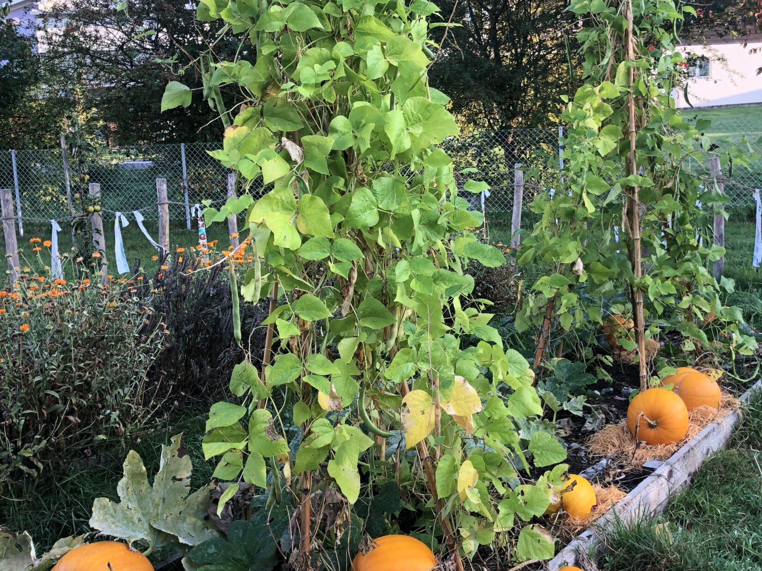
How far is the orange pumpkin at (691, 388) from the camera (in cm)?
365.0
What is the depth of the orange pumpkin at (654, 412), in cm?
332.0
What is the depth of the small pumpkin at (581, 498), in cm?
275.4
